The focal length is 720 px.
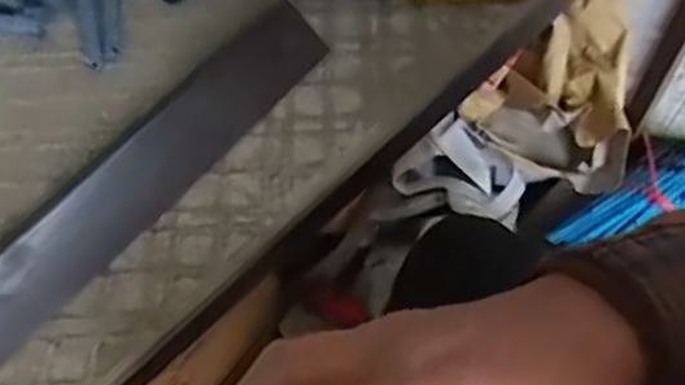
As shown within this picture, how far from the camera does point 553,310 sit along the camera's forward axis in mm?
250

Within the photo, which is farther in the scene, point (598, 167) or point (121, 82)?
point (598, 167)

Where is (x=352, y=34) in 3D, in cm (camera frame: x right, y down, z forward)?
(0.5, -8.6, 38.9)

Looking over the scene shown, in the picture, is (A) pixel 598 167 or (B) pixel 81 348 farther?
(A) pixel 598 167

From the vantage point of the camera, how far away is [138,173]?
0.339m

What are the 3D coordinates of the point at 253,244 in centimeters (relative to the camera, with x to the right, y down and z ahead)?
(-4.1, 2.4, 33.8)

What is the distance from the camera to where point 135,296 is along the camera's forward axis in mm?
327

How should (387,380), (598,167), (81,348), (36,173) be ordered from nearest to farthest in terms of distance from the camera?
(387,380) < (81,348) < (36,173) < (598,167)

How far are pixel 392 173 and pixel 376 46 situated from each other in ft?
1.894

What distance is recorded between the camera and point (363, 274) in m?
1.011

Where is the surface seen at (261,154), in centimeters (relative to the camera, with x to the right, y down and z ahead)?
(-4.0, -1.9, 35.8)

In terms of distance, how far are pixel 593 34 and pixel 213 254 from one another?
0.702m

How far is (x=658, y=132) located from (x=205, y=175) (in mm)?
865

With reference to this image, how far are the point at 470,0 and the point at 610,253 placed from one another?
185mm

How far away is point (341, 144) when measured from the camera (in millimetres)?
356

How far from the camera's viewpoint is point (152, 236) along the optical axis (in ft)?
1.112

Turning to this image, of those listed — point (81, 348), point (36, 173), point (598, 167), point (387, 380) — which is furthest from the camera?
point (598, 167)

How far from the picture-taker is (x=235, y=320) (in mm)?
969

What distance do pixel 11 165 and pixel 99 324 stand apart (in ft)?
0.332

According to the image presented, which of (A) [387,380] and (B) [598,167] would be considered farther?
(B) [598,167]

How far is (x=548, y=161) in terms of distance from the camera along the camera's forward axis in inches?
39.44

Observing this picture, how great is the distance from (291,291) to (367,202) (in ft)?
0.569

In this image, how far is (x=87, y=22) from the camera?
1.281 ft
